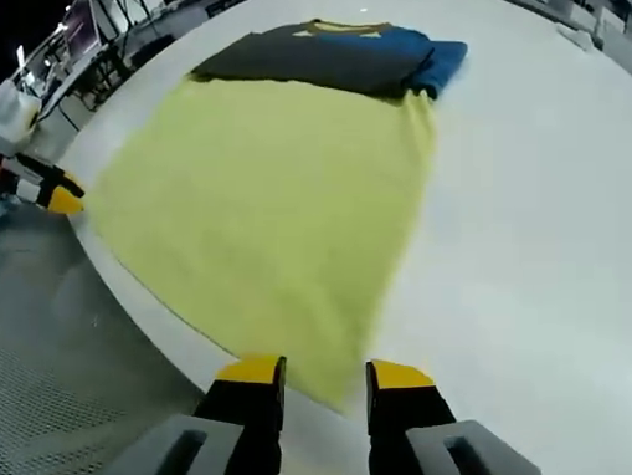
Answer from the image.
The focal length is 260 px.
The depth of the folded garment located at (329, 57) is 25 cm.
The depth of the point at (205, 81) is 29 cm.
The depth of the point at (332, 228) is 16 cm.
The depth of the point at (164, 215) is 19 cm.
